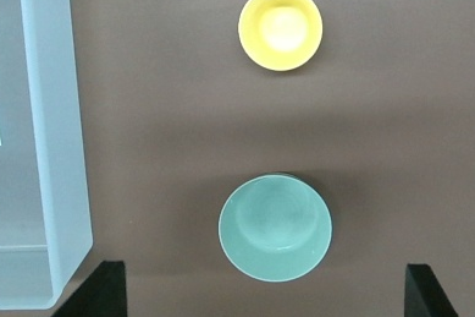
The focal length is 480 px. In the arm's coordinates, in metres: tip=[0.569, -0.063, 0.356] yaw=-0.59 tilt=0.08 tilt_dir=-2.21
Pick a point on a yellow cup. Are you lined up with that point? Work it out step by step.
Yellow cup: pixel (281, 29)
Spot straight below the gripper: (290, 92)
Offset right in the image: about -0.007 m
Offset up in the image: about 0.070 m
Image right, in the arm's axes = (cos(yaw), sin(yaw)) = (cos(-0.59), sin(-0.59)) = (0.831, -0.556)
Image up, in the arm's axes = (-sin(yaw), cos(yaw)) = (0.556, 0.831)
Move = offset right * image right + offset up * image up = -0.007 * (0.831, -0.556) + 0.070 * (0.556, 0.831) = (0.033, 0.062) m
Target = tip + move = (0.569, -0.063) + (0.033, 0.062) = (0.602, -0.001) m
Distance to move = sqrt(0.033^2 + 0.062^2) = 0.070 m
Lined up (within 0.02 m)? 0.070 >= 0.02, so no
